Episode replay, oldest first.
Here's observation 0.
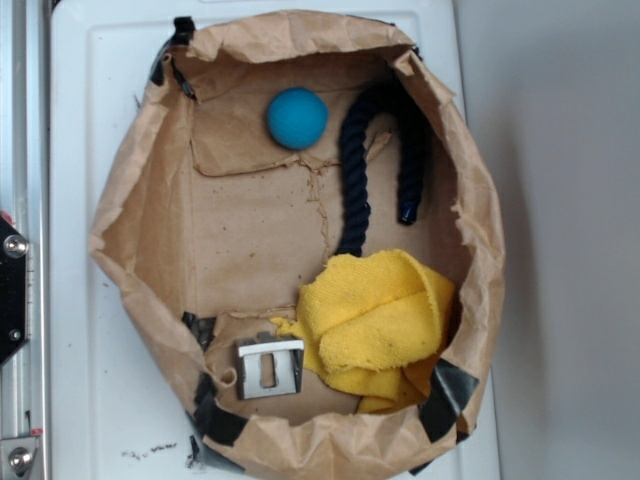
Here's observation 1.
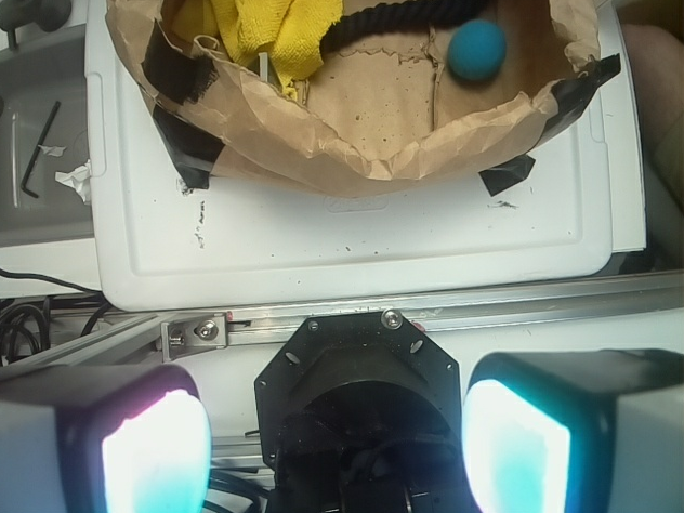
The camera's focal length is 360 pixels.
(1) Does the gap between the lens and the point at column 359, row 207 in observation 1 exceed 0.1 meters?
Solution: Yes
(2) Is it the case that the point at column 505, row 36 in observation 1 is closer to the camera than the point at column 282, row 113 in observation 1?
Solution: No
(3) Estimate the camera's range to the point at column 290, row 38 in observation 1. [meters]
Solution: 0.246
